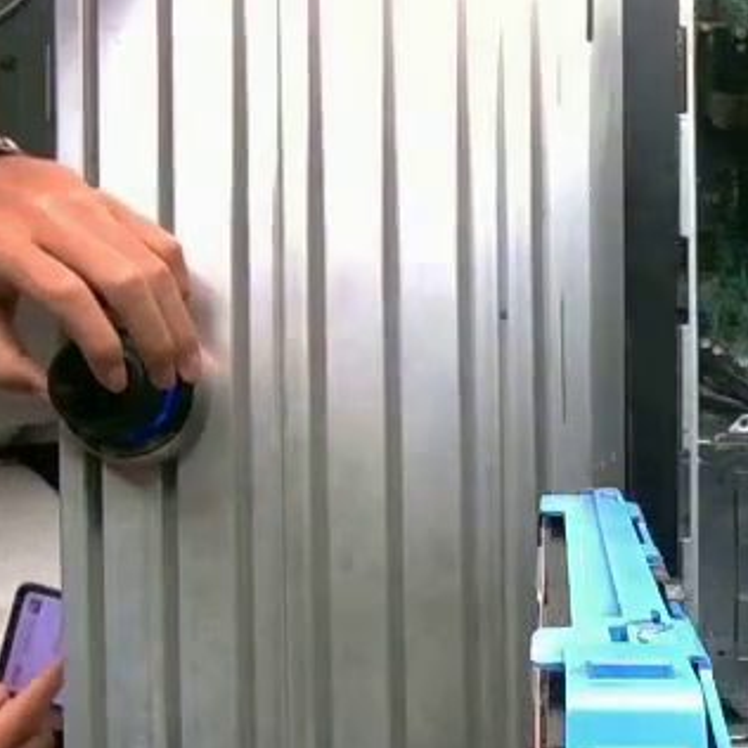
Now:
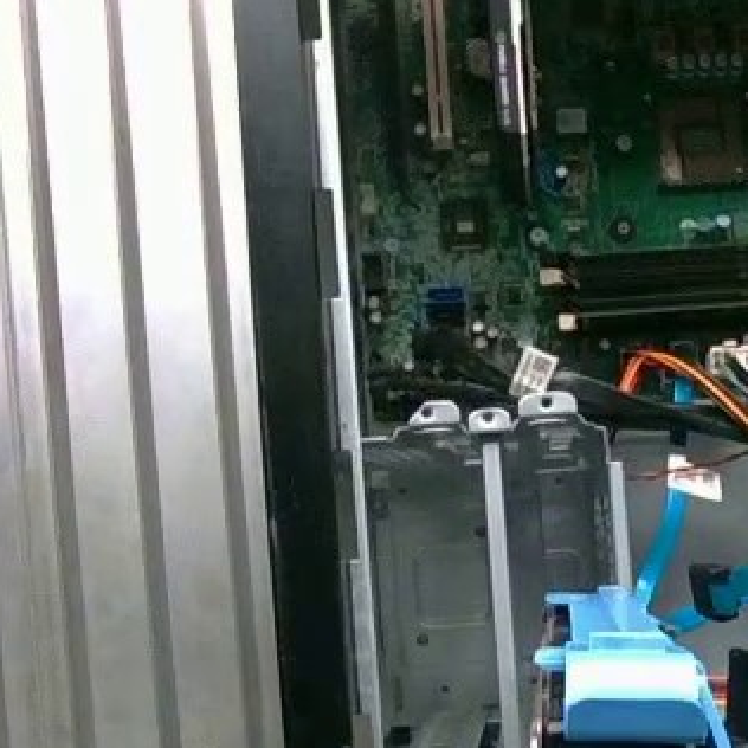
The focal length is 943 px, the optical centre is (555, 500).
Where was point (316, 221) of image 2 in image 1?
[674, 262]
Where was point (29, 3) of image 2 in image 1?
[316, 26]
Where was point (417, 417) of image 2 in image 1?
[736, 427]
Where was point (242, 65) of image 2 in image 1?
[628, 131]
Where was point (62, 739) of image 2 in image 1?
[303, 676]
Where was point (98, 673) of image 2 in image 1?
[338, 620]
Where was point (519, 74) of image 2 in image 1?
out of view
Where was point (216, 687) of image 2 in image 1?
[441, 640]
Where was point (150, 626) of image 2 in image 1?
[387, 582]
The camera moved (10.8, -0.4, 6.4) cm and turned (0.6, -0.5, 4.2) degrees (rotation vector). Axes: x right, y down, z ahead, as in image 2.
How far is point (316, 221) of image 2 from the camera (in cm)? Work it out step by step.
Same point in image 1: (674, 262)
Lens distortion: small
Corrected for the turn = (674, 262) rotated by (-0.6, 0.5, -4.2) degrees = (665, 264)
Disparity in x = 665 - 316 = 349 px
Pixels from centre = 665 - 555 = 110 px
Depth = (focal length * move right - pixels from centre * move ahead) / disparity = (943 * 10.8 - 110 * 6.4) / 349 = (10184.4 - 704) / 349 = 9480.4 / 349 = 27.2 cm
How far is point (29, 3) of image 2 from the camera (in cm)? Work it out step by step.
Same point in image 1: (316, 26)
Lens distortion: too large to triangulate
Depth by eye: about 44.5 cm
